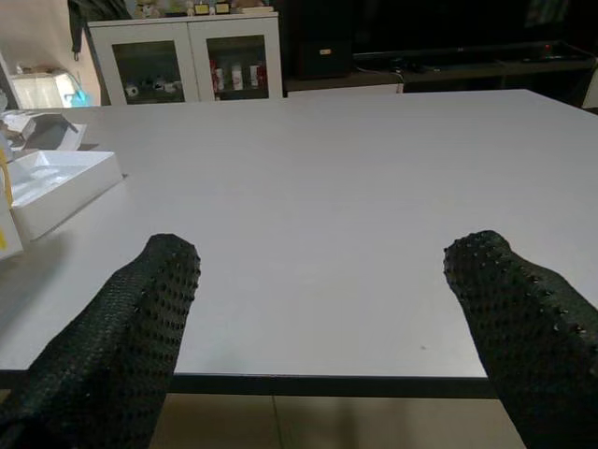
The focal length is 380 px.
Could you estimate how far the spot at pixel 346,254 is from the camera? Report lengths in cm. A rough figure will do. Depth: 27 centimetres.
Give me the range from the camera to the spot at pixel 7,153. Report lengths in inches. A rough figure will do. 15 inches.
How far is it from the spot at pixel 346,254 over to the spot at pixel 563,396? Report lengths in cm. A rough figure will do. Best guess: 20 centimetres.
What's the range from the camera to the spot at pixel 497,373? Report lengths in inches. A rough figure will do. Roughly 3 inches from the viewpoint.
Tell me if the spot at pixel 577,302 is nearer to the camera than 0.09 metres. Yep.
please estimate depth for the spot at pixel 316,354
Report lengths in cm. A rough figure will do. The spot at pixel 316,354 sits about 19 centimetres away.
